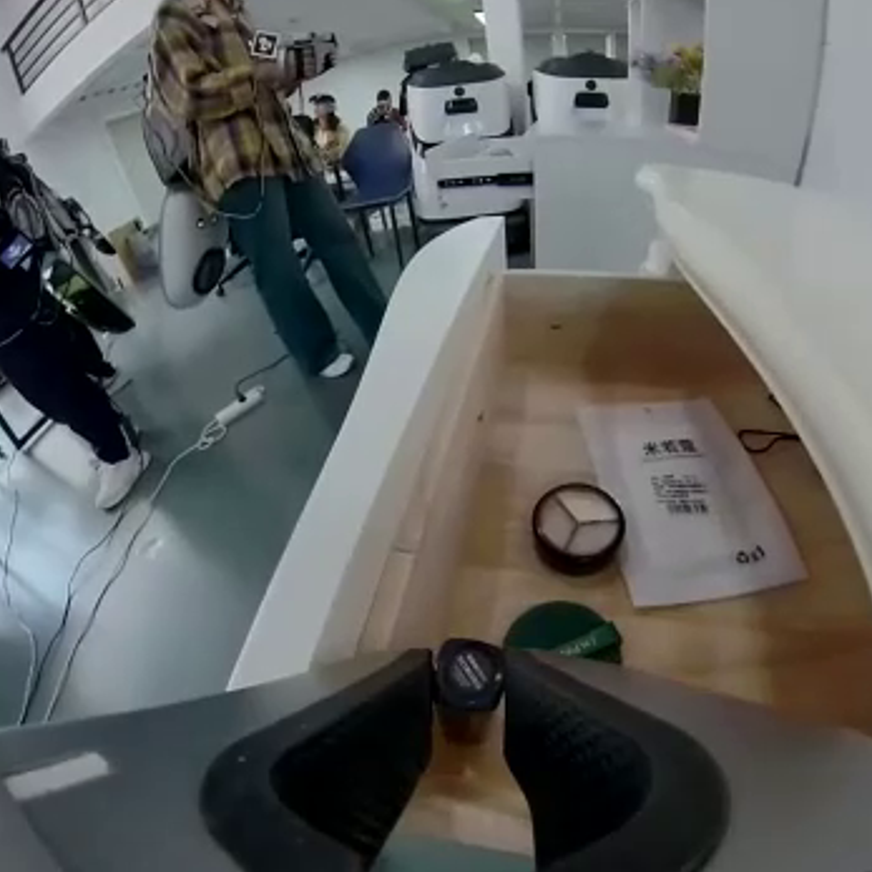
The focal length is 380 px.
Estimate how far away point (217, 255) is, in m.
1.263
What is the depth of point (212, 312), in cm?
214.7
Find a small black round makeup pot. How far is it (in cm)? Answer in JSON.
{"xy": [466, 674], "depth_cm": 9.8}
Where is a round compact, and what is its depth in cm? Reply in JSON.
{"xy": [576, 528], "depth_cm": 19.7}
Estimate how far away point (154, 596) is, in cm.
89.6
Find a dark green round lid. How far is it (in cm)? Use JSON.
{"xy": [564, 629], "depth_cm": 16.8}
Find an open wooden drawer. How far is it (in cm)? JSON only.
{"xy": [496, 438], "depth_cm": 25.8}
